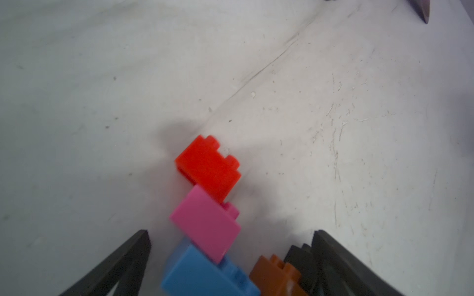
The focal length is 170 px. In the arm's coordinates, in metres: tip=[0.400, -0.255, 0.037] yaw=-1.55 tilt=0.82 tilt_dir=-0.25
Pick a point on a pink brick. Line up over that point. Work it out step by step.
Pink brick: pixel (205, 223)
Where the gripper would land: (233, 239)
Gap right in the picture ≈ -0.018 m
Gap up in the picture ≈ 0.010 m
Picture right, in the arm's axes = (cos(yaw), sin(yaw)) = (cos(-1.55), sin(-1.55)) = (0.021, -1.000)
Picture up, in the arm's axes = (-sin(yaw), cos(yaw)) = (1.000, 0.021)
Move = gap right · picture right + gap up · picture up = -0.018 · (0.021, -1.000) + 0.010 · (1.000, 0.021) = (0.010, 0.018) m
Target = tip + move = (0.400, -0.255) + (0.010, 0.018) = (0.410, -0.237) m
Distance to move = √(0.010² + 0.018²) = 0.021 m
Lined up before moving (within 0.02 m)? 0.021 ≥ 0.02, so no
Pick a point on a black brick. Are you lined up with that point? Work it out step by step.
Black brick: pixel (298, 261)
Where the gripper would land: (233, 239)
Gap right in the picture ≈ 0.047 m
Gap up in the picture ≈ -0.016 m
Picture right, in the arm's axes = (cos(yaw), sin(yaw)) = (cos(-1.55), sin(-1.55)) = (0.021, -1.000)
Picture up, in the arm's axes = (-sin(yaw), cos(yaw)) = (1.000, 0.021)
Move = gap right · picture right + gap up · picture up = 0.047 · (0.021, -1.000) + (-0.016) · (1.000, 0.021) = (-0.015, -0.047) m
Target = tip + move = (0.400, -0.255) + (-0.015, -0.047) = (0.385, -0.302) m
Distance to move = √((-0.015)² + (-0.047)²) = 0.049 m
Lined up (within 0.02 m)? 0.049 ≥ 0.02, so no
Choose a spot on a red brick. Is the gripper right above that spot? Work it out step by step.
Red brick: pixel (209, 168)
Where the gripper would land: (233, 239)
Gap right in the picture ≈ -0.017 m
Gap up in the picture ≈ 0.036 m
Picture right, in the arm's axes = (cos(yaw), sin(yaw)) = (cos(-1.55), sin(-1.55)) = (0.021, -1.000)
Picture up, in the arm's axes = (-sin(yaw), cos(yaw)) = (1.000, 0.021)
Move = gap right · picture right + gap up · picture up = -0.017 · (0.021, -1.000) + 0.036 · (1.000, 0.021) = (0.036, 0.018) m
Target = tip + move = (0.400, -0.255) + (0.036, 0.018) = (0.436, -0.237) m
Distance to move = √(0.036² + 0.018²) = 0.040 m
Lined up (within 0.02 m)? 0.040 ≥ 0.02, so no
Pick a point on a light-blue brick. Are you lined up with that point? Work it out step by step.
Light-blue brick: pixel (205, 273)
Where the gripper would land: (233, 239)
Gap right in the picture ≈ -0.017 m
Gap up in the picture ≈ -0.010 m
Picture right, in the arm's axes = (cos(yaw), sin(yaw)) = (cos(-1.55), sin(-1.55)) = (0.021, -1.000)
Picture up, in the arm's axes = (-sin(yaw), cos(yaw)) = (1.000, 0.021)
Move = gap right · picture right + gap up · picture up = -0.017 · (0.021, -1.000) + (-0.010) · (1.000, 0.021) = (-0.010, 0.017) m
Target = tip + move = (0.400, -0.255) + (-0.010, 0.017) = (0.390, -0.238) m
Distance to move = √((-0.010)² + 0.017²) = 0.01972 m
Lined up (within 0.02 m)? 0.01972 < 0.02, so yes
